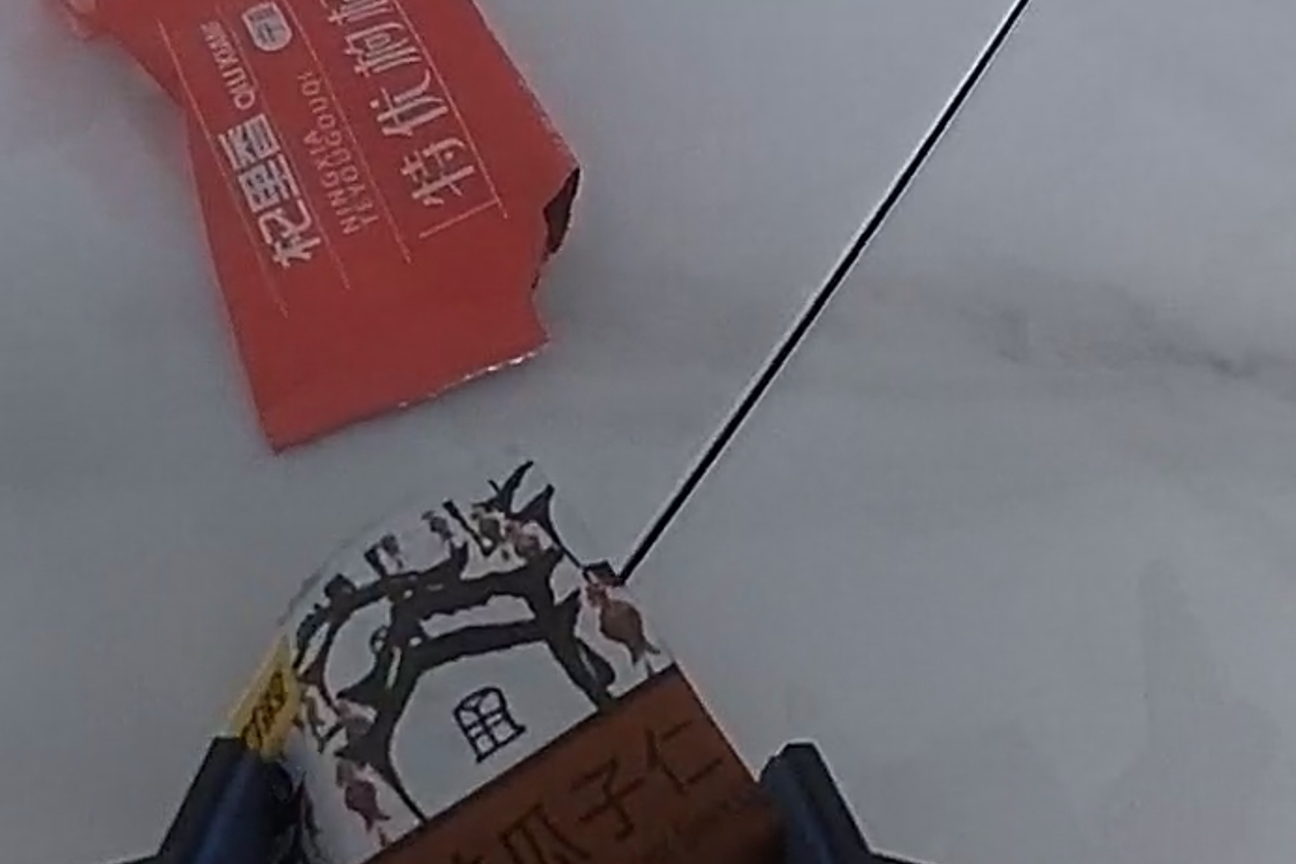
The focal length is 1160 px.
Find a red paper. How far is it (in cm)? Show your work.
Position in the image: (389, 184)
Endpoints: (204, 217), (527, 86)
Size in the image = sqrt((527 - 204)**2 + (217 - 86)**2) = 349 px
Physical size ~ 4.7 cm
Depth = focal length * physical size / size in the image = 1160 * 4.7 / 349 = 15.6 cm
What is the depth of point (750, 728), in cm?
13.5
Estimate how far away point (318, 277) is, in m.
0.147
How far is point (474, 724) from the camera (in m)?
0.110
